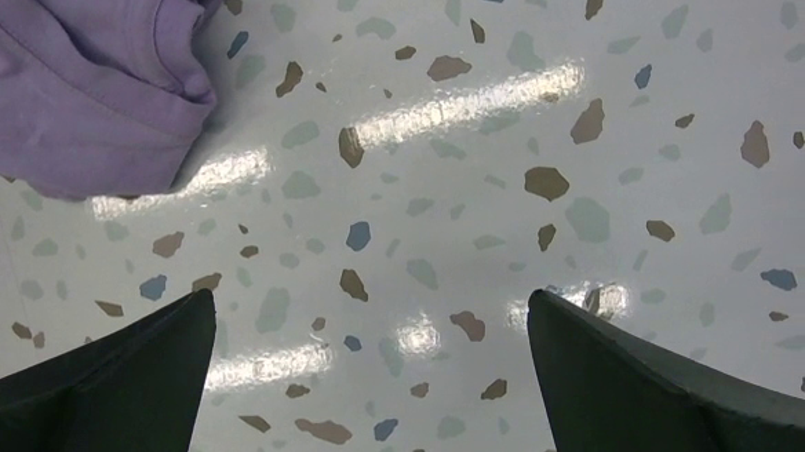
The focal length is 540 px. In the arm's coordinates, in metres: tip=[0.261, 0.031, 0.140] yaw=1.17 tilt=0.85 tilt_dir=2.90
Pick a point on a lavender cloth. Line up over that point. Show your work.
Lavender cloth: at (65, 10)
Spot straight below the gripper: (419, 264)
Offset right in the image ≈ -0.140 m
Offset up in the image ≈ 0.111 m
Image right, in the arm's axes = (cos(yaw), sin(yaw)) = (cos(1.17), sin(1.17)) = (0.390, 0.921)
Image up, in the arm's axes = (-sin(yaw), cos(yaw)) = (-0.921, 0.390)
Move = offset right × image right + offset up × image up = -0.140 × (0.390, 0.921) + 0.111 × (-0.921, 0.390) = (-0.157, -0.086) m
Target = tip + move = (0.261, 0.031) + (-0.157, -0.086) = (0.104, -0.055) m
Length of the move = √((-0.157)² + (-0.086)²) = 0.179 m
Lined up already (within 0.02 m)? 0.179 ≥ 0.02, so no
